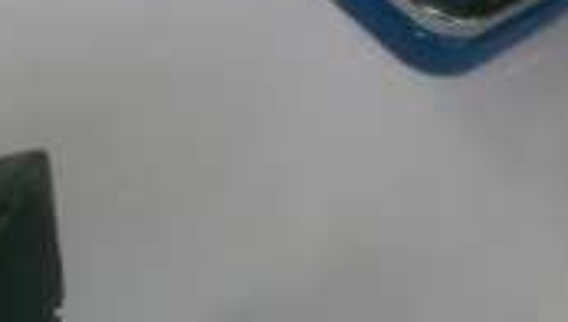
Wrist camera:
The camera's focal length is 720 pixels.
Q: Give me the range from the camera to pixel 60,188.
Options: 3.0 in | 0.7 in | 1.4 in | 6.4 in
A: 6.4 in
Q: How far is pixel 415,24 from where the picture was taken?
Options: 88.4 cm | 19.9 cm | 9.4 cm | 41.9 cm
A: 19.9 cm
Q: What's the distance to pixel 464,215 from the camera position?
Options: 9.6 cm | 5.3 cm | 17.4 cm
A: 17.4 cm
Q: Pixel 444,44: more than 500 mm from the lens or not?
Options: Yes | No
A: No
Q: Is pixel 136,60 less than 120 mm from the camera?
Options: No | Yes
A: No
